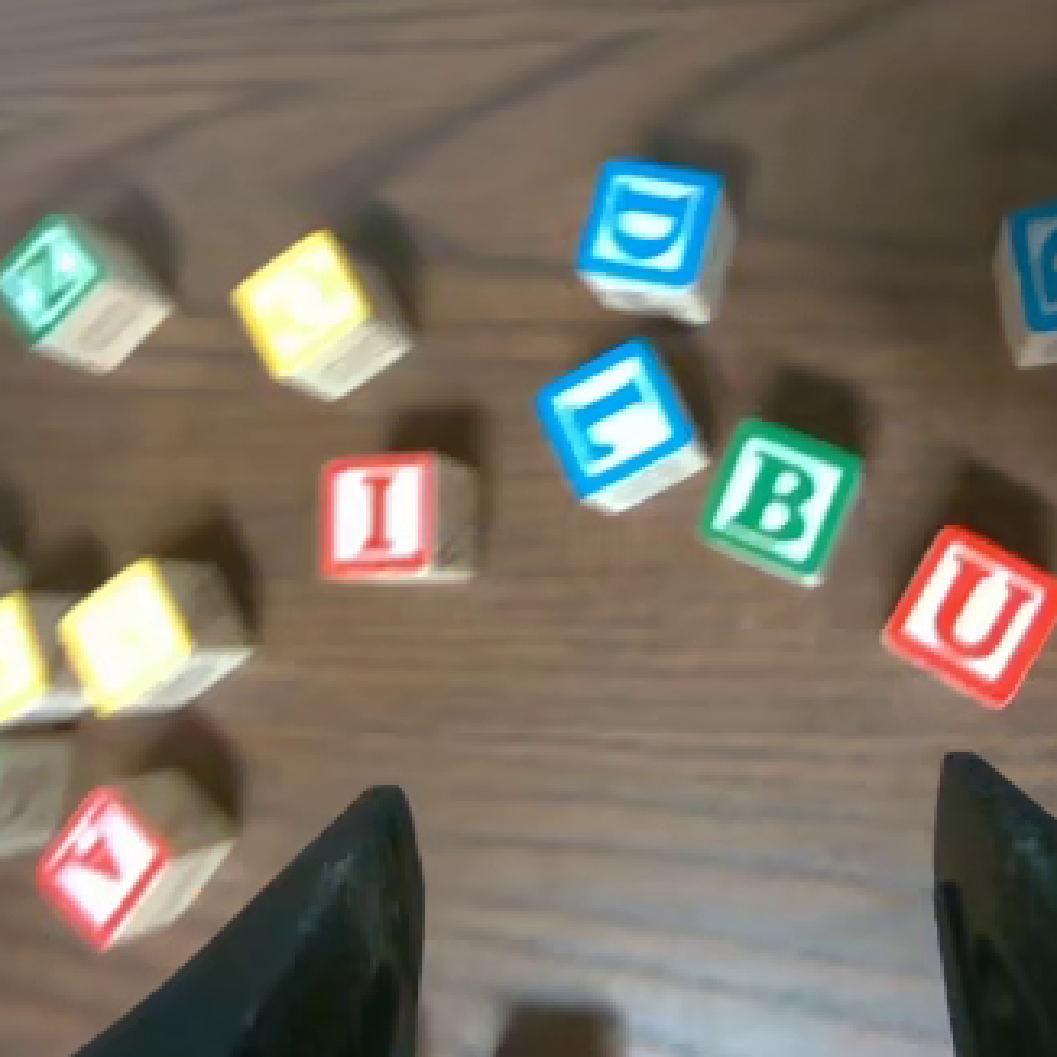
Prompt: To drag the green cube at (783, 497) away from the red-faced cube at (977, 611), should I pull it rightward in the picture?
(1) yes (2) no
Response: (2)

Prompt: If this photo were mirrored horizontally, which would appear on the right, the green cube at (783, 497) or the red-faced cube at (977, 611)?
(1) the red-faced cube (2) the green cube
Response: (2)

